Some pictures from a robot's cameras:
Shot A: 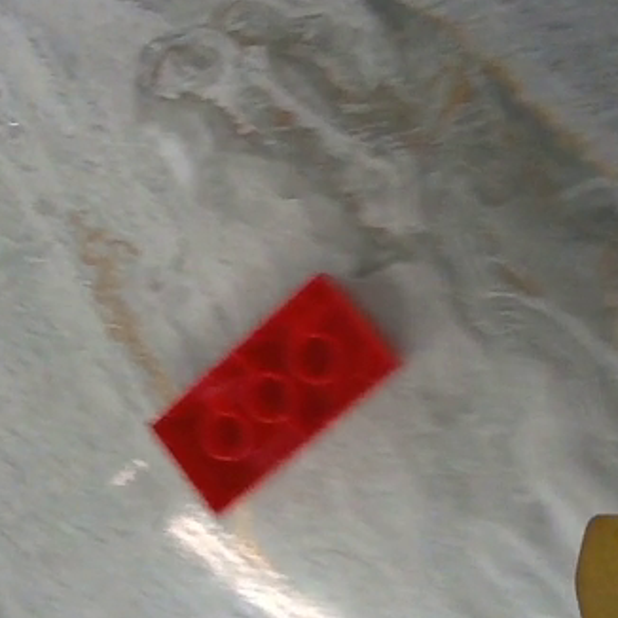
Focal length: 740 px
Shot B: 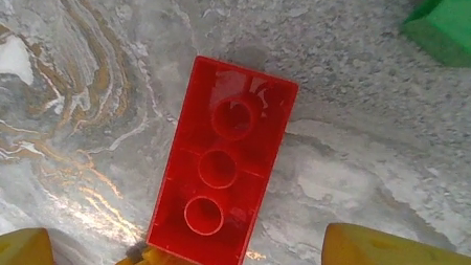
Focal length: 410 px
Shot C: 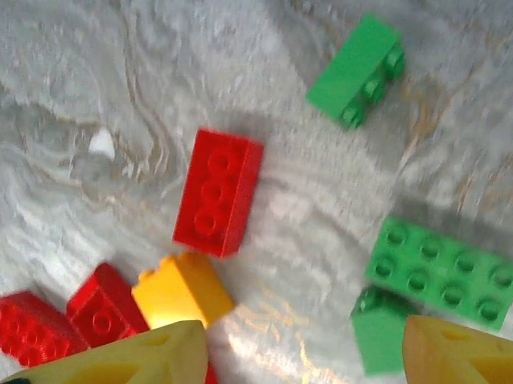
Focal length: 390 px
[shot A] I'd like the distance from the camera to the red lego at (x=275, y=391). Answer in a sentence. The camera's distance to the red lego at (x=275, y=391) comes out to 0.193 m.
